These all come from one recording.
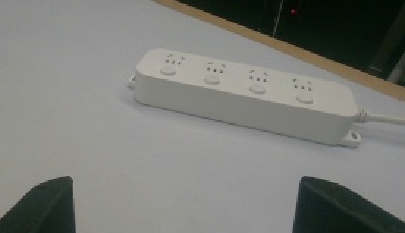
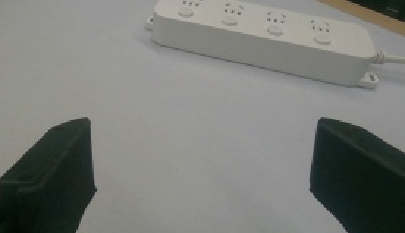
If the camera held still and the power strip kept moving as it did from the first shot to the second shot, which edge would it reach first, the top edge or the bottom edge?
the top edge

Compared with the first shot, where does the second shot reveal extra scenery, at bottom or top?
bottom

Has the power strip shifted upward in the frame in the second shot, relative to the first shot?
yes

